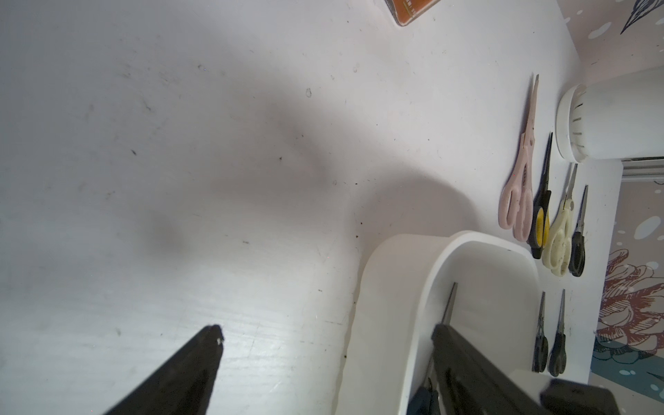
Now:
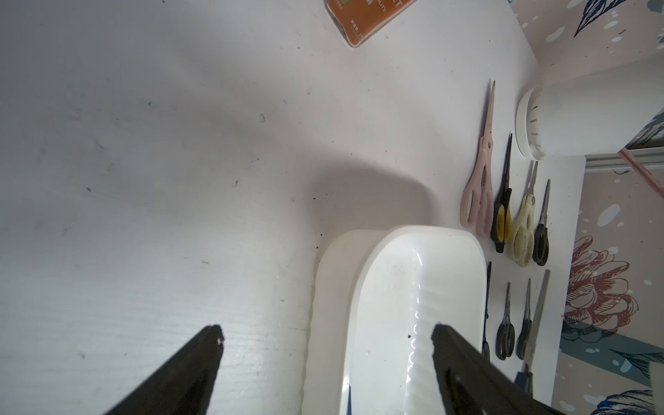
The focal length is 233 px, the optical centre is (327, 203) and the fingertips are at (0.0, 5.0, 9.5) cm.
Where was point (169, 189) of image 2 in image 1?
[213, 160]
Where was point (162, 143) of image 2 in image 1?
[209, 110]
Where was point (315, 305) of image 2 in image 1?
[360, 303]
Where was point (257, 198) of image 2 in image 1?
[299, 176]
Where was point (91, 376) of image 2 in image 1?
[125, 356]
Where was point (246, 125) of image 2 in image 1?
[293, 98]
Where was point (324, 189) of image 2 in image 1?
[366, 174]
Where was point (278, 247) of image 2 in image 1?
[318, 232]
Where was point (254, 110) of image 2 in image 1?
[301, 83]
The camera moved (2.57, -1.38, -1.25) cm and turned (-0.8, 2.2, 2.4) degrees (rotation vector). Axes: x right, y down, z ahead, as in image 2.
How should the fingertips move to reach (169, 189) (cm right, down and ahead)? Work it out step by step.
In image 1: (213, 160)
Lens distortion: small
With the camera's turn undone = (213, 160) rotated by (0.8, -2.2, -2.4) degrees = (200, 161)
Parallax in x = 200 - 169 = 31 px
Pixels from centre = 200 - 327 = -127 px
Depth = (focal length * move right - pixels from centre * move ahead) / parallax = (233 * 2.57 - (-127) * (-1.25)) / 31 = (598.81 - 158.75) / 31 = 440.06 / 31 = 14.2 cm
Right of the camera = (x - centre x) * depth / focal length = (169 - 327) * 14.2 / 233 = -9.6 cm
Down from the camera = (y - centre y) * depth / focal length = (189 - 203) * 14.2 / 233 = -0.9 cm
From the fingertips = (right, down, depth) - fingertips = (-9.6, -0.9, 14.2) - (0.0, 5.0, 9.5) = (-9.6, -5.9, 4.7) cm
Between the fingers? no
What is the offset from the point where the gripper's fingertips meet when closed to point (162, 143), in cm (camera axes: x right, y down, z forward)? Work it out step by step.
In image 1: (209, 110)
Lens distortion: small
With the camera's turn undone = (209, 110) rotated by (0.8, -2.2, -2.4) degrees = (193, 110)
Parallax in y = 110 - 143 = -33 px
Pixels from centre = 110 - 203 = -93 px
Depth = (focal length * move down - pixels from centre * move ahead) / parallax = (233 * (-1.38) - (-93) * (-1.25)) / (-33) = (-321.54 - 116.25) / (-33) = -437.79 / (-33) = 13.3 cm
Right of the camera ≈ -9.4 cm
Down from the camera ≈ -3.2 cm
From the fingertips = (right, down, depth) - fingertips = (-9.4, -3.2, 13.3) - (0.0, 5.0, 9.5) = (-9.4, -8.2, 3.8) cm
Between the fingers? no
